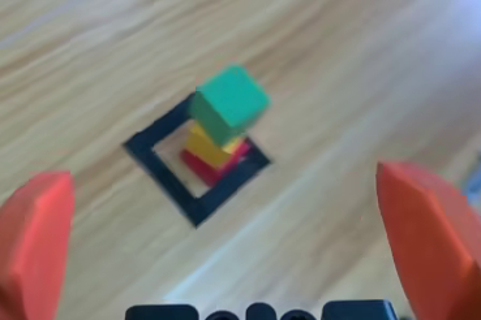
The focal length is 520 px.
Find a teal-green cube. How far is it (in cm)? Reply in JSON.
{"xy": [228, 104], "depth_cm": 36.8}
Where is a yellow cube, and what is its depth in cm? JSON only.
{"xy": [200, 146], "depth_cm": 42.7}
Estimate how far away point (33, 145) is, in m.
0.46
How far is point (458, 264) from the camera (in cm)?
9.5
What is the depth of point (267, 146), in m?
0.50
